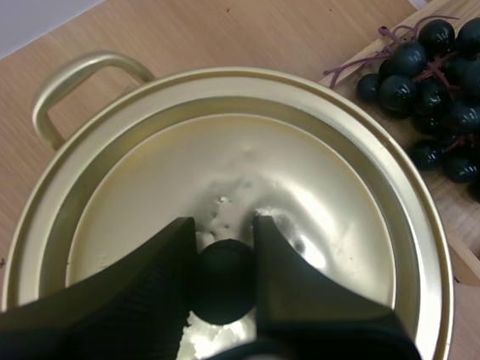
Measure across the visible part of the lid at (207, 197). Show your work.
True size ≈ 16.0 cm
Edges: (43, 176), (441, 228)
Size in pixels = √((441 - 43)² + (228 - 176)²) = 401 px
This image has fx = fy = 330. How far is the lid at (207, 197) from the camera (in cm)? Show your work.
Depth = focal length · true size / size in pixels = 330 · 16.0 / 401 = 13.2 cm
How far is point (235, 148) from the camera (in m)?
0.145
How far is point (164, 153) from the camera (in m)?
0.142
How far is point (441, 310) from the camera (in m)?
0.133
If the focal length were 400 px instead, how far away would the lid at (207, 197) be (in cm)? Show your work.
Depth = focal length · true size / size in pixels = 400 · 16.0 / 401 = 16.0 cm
